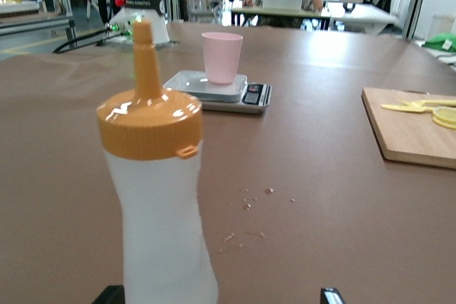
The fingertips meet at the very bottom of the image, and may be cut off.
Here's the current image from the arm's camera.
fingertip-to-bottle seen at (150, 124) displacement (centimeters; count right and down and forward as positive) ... [-3.3, -8.3, -0.4]
